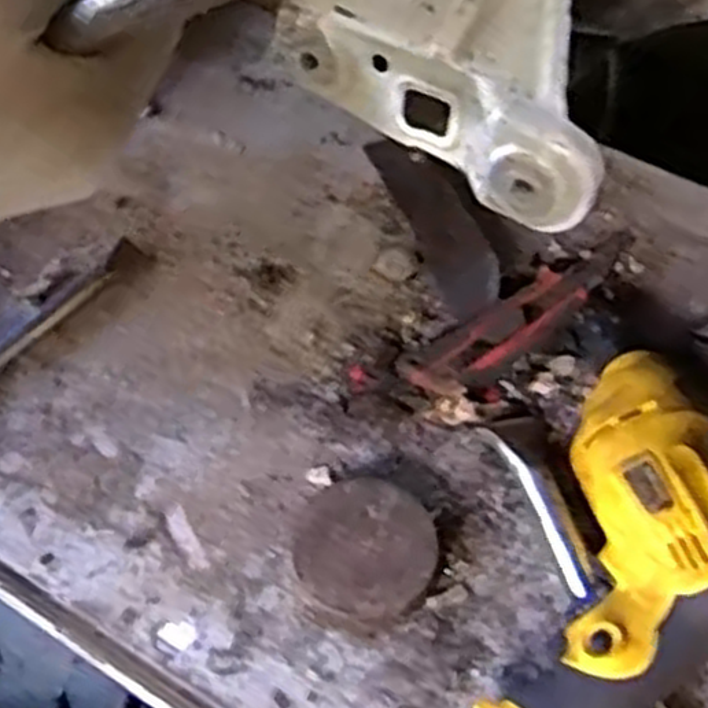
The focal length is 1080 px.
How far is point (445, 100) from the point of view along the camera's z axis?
29.4 cm

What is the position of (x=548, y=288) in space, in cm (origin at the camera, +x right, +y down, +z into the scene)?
(12.7, -4.3, 70.8)

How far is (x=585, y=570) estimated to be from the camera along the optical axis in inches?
23.40

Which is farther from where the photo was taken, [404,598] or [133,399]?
[133,399]

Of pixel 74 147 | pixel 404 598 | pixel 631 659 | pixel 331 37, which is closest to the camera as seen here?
pixel 331 37

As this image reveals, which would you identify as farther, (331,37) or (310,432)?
(310,432)

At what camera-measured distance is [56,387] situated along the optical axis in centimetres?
69.9

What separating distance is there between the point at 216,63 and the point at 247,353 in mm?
283

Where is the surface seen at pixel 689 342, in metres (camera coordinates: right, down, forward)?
(0.216, -0.008, 0.698)

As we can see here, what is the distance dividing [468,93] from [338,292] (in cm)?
45.2

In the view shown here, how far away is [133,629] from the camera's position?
0.604 m

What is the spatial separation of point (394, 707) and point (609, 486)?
0.164 metres

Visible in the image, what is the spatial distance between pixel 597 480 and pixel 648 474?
0.113 feet

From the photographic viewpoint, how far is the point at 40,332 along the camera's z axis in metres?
0.721

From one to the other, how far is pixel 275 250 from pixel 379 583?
0.884 ft

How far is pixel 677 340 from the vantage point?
70.3 cm

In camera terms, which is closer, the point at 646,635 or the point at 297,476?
the point at 646,635

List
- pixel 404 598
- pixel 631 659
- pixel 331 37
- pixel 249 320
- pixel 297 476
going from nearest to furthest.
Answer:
1. pixel 331 37
2. pixel 631 659
3. pixel 404 598
4. pixel 297 476
5. pixel 249 320

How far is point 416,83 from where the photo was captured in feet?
0.968

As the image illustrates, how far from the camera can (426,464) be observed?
2.171 ft

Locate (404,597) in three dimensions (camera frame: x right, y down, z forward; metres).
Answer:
(0.027, 0.132, 0.590)

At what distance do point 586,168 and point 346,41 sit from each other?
7.7 cm

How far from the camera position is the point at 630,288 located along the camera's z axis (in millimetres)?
738
